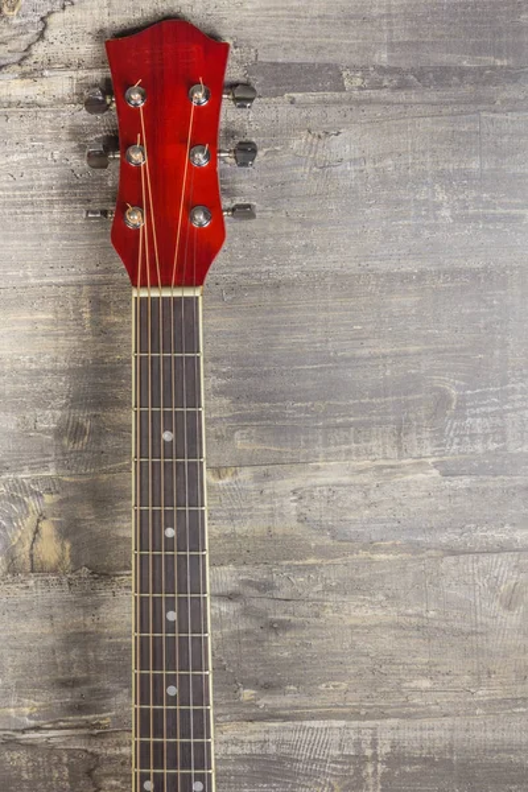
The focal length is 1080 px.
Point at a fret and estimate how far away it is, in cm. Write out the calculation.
Location: (173, 739)
Edges: (135, 739), (211, 739)
Size in pixels = 211 - 135 = 76 px
Real size ≈ 4.9 cm
Depth = focal length * real size / size in pixels = 1080 * 4.9 / 76 = 69.6 cm
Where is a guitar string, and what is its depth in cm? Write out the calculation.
Location: (186, 508)
Edges: (192, 170), (192, 783)
Size in pixels = 783 - 170 = 613 px
Real size ≈ 38.7 cm
Depth = focal length * real size / size in pixels = 1080 * 38.7 / 613 = 68.2 cm
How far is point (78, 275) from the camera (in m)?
0.739
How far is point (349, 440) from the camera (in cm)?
74.2
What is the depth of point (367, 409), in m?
0.742
